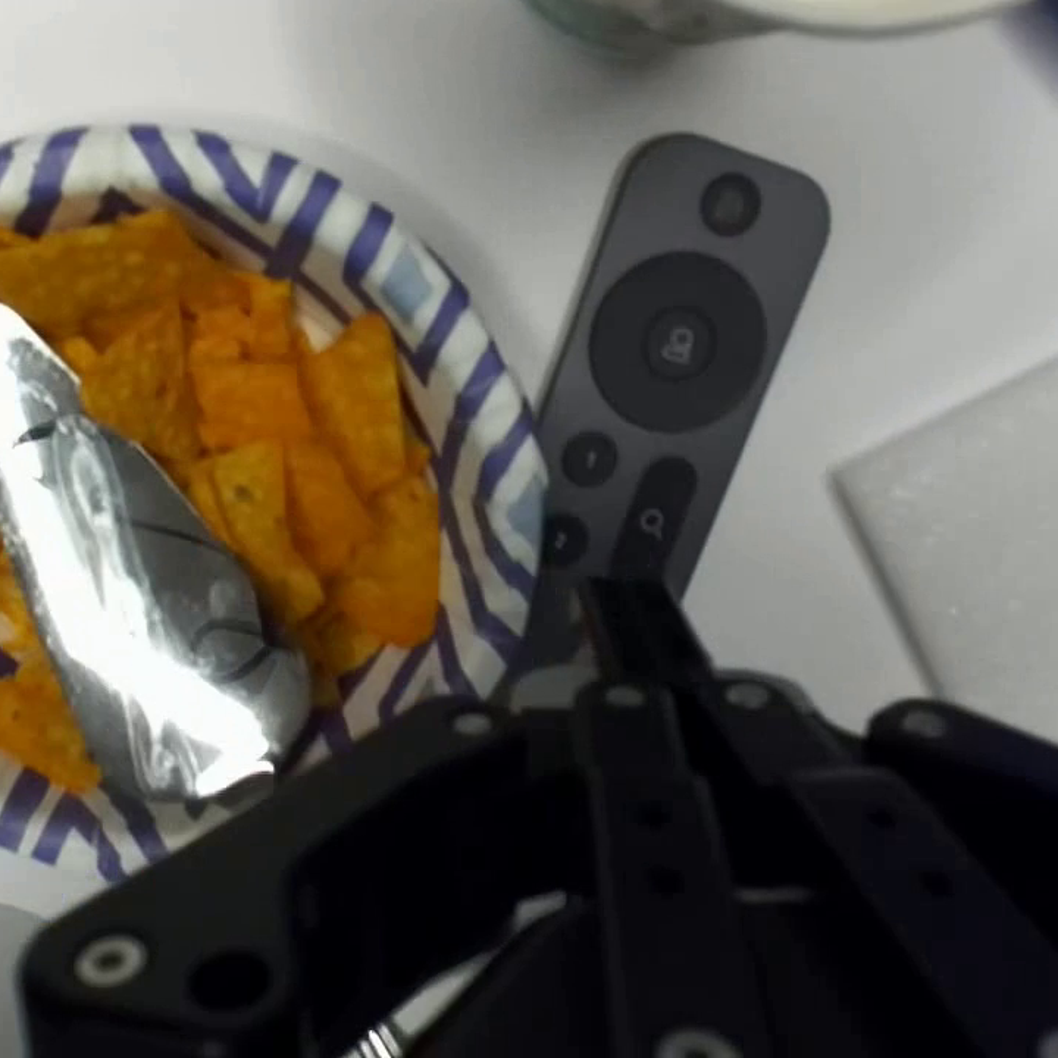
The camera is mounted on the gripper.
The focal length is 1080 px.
(1) Jaw opening for the dark gray remote control seen at (711,240)? Round it.
Solution: around 2 in
(2) how far away is the patterned chip bowl seen at (274,215) from the dark gray remote control seen at (711,240)
Round it.
Solution: around 4 in
(3) Length of the dark gray remote control seen at (711,240)? Round it.
Solution: around 5 in
